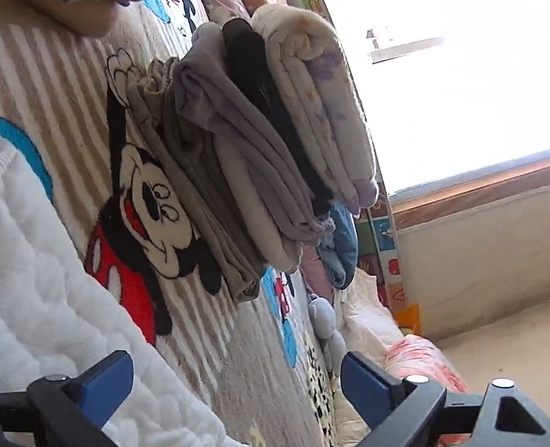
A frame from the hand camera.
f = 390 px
Question: Which one is less deep in the scene, the point at 17,320 or the point at 373,33?
Answer: the point at 17,320

Question: Which one is less deep in the scene, the point at 529,388 or the point at 118,103?
Answer: the point at 118,103

Question: Which one is less deep in the scene, the point at 299,432 or the point at 490,377?
Answer: the point at 299,432

Question: Work out how far the point at 33,201 is from the camera's viewpoint.
Answer: about 136 mm

